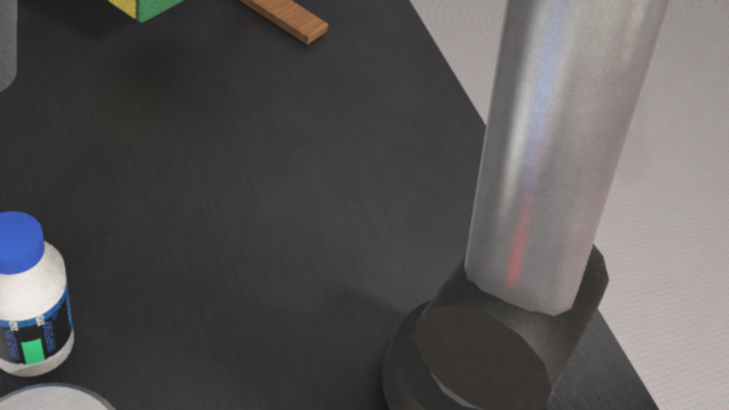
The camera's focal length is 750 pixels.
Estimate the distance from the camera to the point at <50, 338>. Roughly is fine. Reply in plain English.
Along the camera's viewing axis, the point at <50, 338> is 42 centimetres out.
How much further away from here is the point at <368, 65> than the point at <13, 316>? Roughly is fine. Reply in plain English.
Relative to the camera, the point at <368, 65> is deeper than the point at <13, 316> by 30 centimetres.
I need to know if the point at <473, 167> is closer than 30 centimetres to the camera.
no
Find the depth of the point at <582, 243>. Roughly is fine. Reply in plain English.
The point at <582, 243> appears at a camera distance of 36 centimetres.
